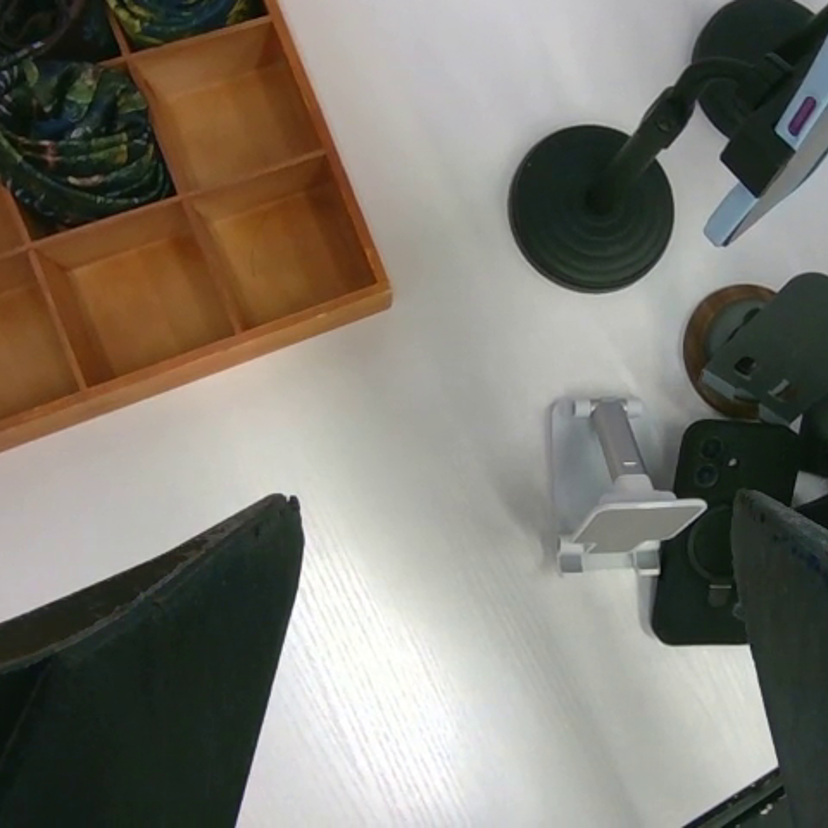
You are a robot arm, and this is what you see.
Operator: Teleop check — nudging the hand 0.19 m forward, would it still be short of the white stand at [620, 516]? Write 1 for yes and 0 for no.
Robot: 0
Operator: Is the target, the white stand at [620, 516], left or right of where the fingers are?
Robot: right
